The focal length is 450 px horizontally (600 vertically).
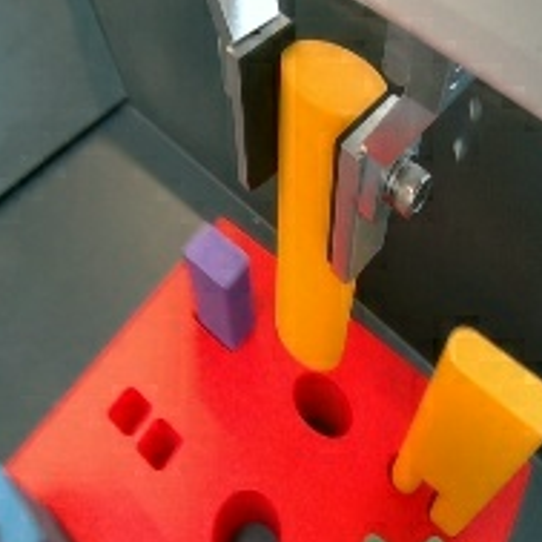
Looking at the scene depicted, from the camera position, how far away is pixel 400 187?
0.119 metres

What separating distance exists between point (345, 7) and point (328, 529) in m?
0.232

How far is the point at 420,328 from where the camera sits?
321 millimetres

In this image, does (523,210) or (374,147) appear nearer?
(374,147)

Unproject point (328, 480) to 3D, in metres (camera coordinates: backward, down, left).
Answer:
(-0.238, 0.085, -0.031)

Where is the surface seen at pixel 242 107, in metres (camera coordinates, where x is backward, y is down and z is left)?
(-0.147, -0.040, 0.009)

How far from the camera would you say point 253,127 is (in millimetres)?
154

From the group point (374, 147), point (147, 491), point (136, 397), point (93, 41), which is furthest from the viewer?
point (93, 41)

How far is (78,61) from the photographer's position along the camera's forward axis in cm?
44.4

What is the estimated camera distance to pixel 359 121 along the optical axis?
13.1cm

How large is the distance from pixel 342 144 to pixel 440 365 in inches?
3.22

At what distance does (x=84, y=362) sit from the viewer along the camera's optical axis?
33.0 cm

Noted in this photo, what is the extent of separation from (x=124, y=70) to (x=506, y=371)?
1.372 ft

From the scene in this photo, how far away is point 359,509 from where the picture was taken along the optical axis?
0.231 metres

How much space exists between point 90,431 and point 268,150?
6.68 inches

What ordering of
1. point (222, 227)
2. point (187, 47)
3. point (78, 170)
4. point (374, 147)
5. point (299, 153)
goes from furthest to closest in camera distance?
point (78, 170) → point (187, 47) → point (222, 227) → point (299, 153) → point (374, 147)

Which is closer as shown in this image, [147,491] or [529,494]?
[147,491]

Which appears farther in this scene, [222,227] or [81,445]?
[222,227]

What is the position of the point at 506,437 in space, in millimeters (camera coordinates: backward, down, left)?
(-156, 45, -85)

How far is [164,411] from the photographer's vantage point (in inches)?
10.17

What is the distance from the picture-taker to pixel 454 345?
0.523 feet

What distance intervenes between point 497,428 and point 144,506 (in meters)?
0.174

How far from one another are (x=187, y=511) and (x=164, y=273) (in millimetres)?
168
